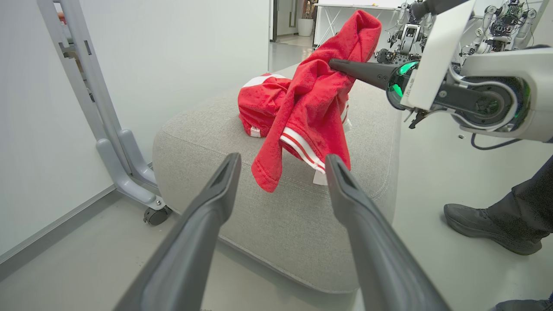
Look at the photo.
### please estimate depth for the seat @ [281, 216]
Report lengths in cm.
36.6 centimetres

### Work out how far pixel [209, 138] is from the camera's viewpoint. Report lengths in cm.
44.3 centimetres

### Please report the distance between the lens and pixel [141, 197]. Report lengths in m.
0.646 metres

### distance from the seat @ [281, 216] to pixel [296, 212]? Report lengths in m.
0.030 metres

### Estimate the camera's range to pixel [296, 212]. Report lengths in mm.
354 millimetres

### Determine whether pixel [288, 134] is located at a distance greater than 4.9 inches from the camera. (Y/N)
Y

